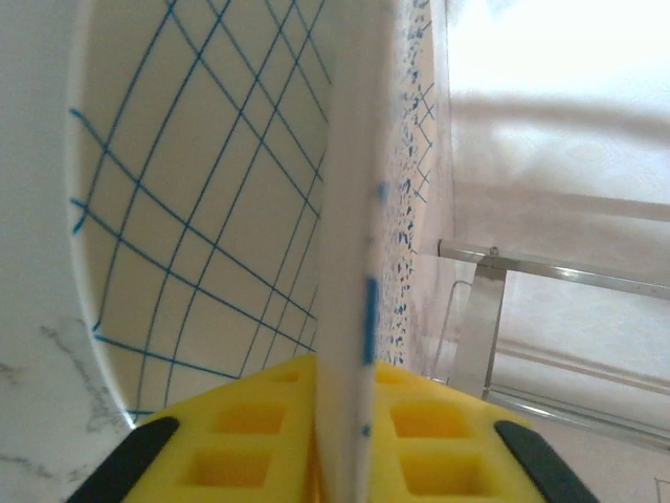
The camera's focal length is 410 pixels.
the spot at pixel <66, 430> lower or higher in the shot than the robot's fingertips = Lower.
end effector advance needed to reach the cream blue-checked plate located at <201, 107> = 42 millimetres.
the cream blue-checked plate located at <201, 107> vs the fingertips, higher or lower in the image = Higher.
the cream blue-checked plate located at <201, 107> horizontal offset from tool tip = 36 millimetres to the left.
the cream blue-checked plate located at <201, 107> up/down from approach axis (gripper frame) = 52 millimetres up.
